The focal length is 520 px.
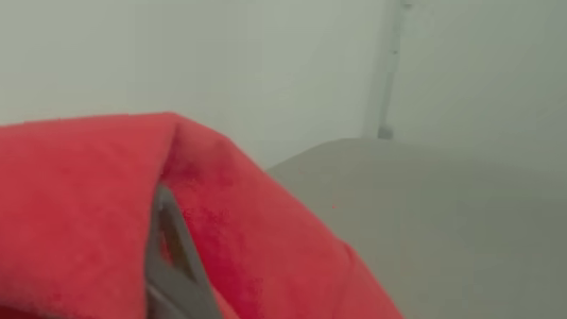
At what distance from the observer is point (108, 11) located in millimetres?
573

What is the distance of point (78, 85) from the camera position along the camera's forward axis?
57.2cm

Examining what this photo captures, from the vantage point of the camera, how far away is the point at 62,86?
0.55 m

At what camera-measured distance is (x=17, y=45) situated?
493 millimetres

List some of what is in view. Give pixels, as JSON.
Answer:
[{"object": "sofa", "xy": [512, 263]}]

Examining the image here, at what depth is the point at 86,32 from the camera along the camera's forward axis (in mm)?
562

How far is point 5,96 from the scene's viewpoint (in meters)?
0.50

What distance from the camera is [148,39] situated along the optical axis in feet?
2.01
